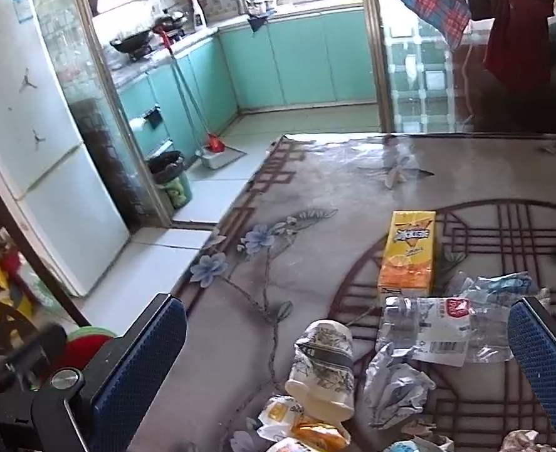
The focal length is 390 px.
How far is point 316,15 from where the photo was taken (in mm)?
2341

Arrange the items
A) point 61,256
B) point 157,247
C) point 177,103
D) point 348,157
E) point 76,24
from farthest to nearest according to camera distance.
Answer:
point 177,103
point 157,247
point 61,256
point 76,24
point 348,157

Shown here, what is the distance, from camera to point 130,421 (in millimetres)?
83

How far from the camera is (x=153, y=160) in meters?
2.14

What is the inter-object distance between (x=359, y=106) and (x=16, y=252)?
7.865 feet

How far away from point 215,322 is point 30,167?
1470 mm

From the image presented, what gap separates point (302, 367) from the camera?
341 mm

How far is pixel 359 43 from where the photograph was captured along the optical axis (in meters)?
2.37

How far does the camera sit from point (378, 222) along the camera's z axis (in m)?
0.54

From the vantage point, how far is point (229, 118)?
2922mm

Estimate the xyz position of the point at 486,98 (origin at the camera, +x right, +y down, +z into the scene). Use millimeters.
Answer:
(633, -387, 1017)

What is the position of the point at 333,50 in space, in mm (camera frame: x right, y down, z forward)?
(357, -1211, 2464)

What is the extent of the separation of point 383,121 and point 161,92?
4.993 ft

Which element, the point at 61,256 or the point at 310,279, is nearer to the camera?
the point at 310,279

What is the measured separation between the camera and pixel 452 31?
899 millimetres

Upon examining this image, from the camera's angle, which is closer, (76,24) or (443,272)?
(443,272)

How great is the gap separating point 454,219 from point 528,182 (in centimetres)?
15.2

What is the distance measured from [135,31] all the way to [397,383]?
298.7 cm

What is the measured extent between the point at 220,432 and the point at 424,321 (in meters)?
0.23

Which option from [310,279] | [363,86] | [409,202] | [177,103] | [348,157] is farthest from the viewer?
[363,86]

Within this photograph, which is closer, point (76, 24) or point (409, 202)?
point (409, 202)

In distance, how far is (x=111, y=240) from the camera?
6.380 ft

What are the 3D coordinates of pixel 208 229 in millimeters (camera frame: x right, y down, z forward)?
(-355, 23, 1953)
